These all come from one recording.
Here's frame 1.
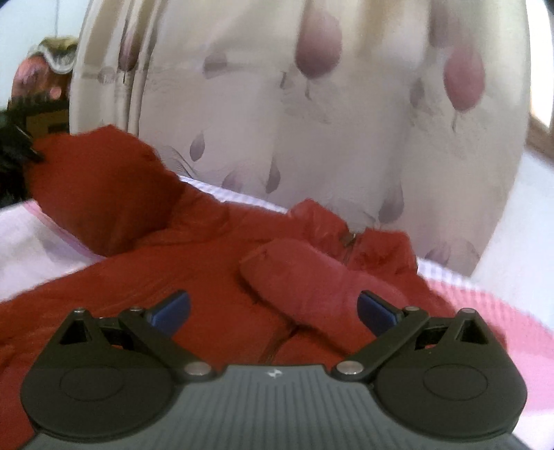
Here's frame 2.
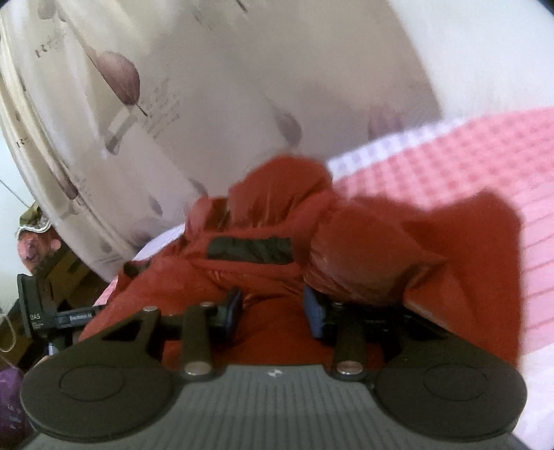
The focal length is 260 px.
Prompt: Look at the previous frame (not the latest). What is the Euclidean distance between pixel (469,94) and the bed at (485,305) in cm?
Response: 36.7 cm

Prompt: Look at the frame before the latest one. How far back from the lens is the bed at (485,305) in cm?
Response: 35.7 cm or so.

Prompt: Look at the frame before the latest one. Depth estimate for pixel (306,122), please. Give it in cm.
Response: Roughly 41.6 cm from the viewpoint.

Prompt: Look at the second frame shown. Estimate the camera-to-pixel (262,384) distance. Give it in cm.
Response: Approximately 5.2 cm.

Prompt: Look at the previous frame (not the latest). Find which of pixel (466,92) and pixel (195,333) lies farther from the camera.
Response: Pixel (466,92) is further away.

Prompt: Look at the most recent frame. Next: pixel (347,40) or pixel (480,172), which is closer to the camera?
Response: It's pixel (480,172).

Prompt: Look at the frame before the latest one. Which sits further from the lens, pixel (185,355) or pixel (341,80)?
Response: I'd go with pixel (341,80).

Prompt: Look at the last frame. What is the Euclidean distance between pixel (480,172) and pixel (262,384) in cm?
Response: Approximately 27.3 cm.

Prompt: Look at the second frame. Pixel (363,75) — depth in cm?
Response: Around 25.9 cm.

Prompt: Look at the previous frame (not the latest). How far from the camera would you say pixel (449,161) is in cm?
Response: It's about 32.8 cm away.

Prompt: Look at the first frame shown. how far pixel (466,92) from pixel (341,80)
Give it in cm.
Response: Somewhere around 20.3 cm.

